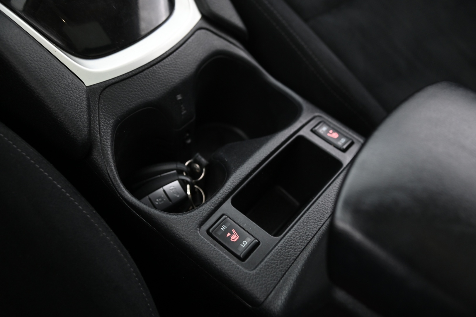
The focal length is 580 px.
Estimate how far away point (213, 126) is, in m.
0.508
